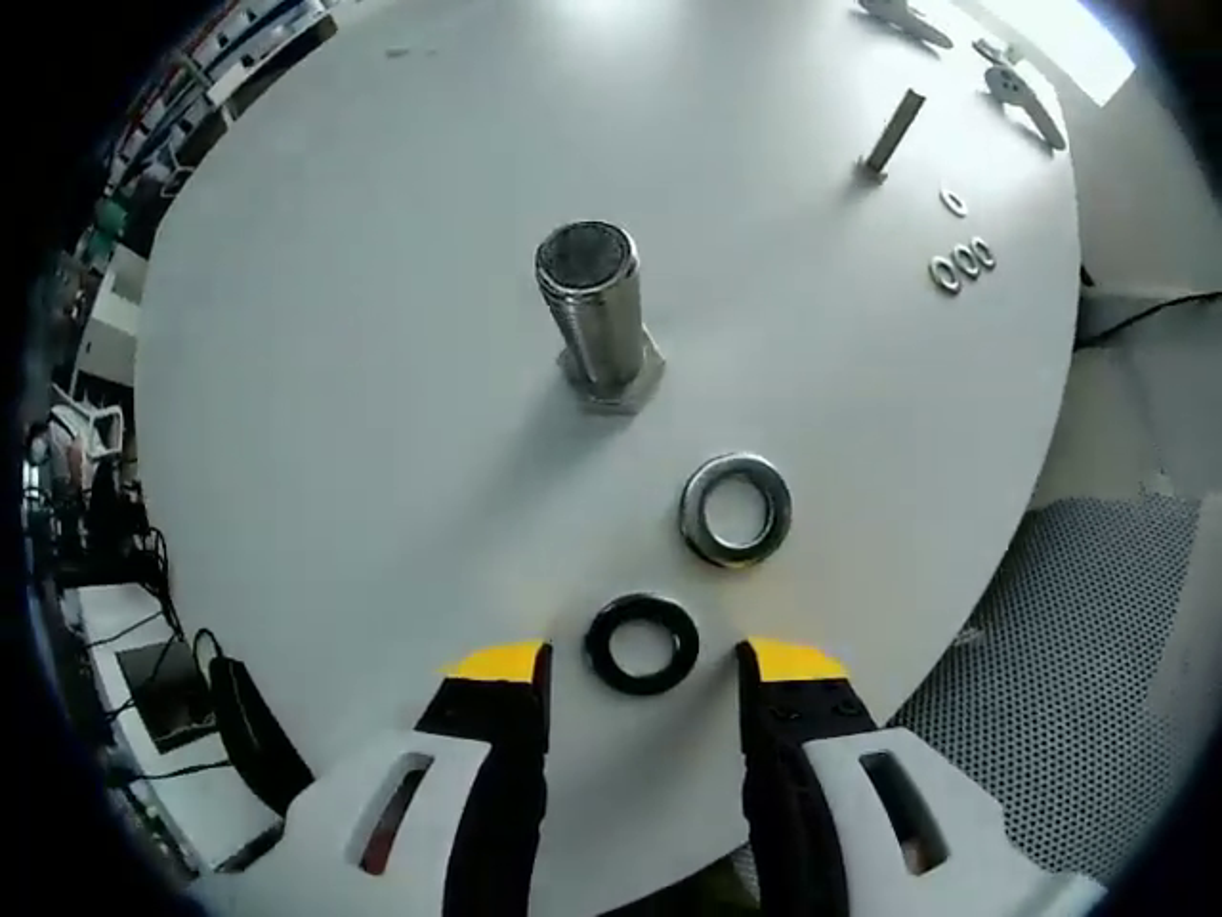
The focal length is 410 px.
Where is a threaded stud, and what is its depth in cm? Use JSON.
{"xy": [592, 316], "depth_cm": 7.7}
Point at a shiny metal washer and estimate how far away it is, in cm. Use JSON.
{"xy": [736, 509], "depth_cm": 12.7}
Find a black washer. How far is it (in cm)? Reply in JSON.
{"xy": [642, 644], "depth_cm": 12.4}
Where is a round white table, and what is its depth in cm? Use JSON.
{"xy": [346, 363], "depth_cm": 13.4}
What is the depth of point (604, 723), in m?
0.122
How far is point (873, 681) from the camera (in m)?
0.122
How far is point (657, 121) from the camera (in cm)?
14.3
